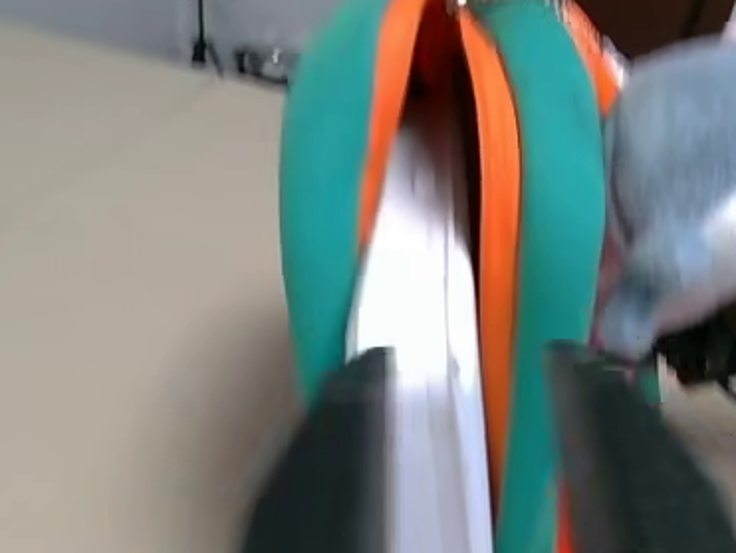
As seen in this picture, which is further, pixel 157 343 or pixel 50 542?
pixel 157 343

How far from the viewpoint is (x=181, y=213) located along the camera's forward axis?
59.2 centimetres

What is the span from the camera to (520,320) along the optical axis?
0.638 feet

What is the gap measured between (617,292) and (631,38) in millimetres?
1976

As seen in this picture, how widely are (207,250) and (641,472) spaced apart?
489 millimetres

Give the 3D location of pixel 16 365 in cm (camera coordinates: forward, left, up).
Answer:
(42.2, 18.6, -4.8)

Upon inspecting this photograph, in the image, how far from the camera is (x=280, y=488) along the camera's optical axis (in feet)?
0.287

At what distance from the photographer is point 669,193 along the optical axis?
0.672 feet

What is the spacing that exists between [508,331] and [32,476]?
0.263 m

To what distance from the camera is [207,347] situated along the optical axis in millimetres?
460

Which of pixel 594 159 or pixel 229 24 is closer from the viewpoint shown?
pixel 594 159

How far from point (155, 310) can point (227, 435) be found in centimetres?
11.7

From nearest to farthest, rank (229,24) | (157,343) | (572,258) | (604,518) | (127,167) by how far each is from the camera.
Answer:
(604,518) < (572,258) < (157,343) < (127,167) < (229,24)

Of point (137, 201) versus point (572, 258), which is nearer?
point (572, 258)

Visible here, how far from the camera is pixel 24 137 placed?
652mm

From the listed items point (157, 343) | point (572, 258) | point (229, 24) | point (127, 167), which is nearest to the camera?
point (572, 258)

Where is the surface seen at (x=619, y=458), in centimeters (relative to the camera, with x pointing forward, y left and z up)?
(8.9, -3.0, -2.1)

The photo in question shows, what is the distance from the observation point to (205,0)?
2.351m

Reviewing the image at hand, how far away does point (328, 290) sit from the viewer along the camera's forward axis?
19.2 centimetres

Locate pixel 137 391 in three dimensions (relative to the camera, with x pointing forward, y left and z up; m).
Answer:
(0.420, 0.122, -0.062)

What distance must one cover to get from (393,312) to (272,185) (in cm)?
48.7

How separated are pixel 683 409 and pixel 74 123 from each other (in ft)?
1.766

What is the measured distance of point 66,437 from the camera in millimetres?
385
